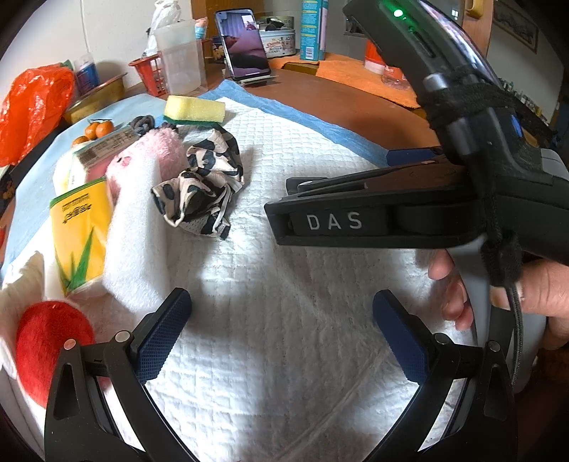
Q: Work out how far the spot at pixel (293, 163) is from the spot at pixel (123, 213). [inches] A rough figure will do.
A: 5
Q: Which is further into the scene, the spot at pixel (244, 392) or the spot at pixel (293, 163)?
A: spot at pixel (293, 163)
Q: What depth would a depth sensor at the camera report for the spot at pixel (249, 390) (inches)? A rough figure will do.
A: 3
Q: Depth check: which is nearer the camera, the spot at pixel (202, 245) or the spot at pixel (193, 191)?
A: spot at pixel (193, 191)
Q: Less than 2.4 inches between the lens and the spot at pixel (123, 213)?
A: No.
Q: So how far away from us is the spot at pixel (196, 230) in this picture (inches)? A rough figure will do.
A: 5
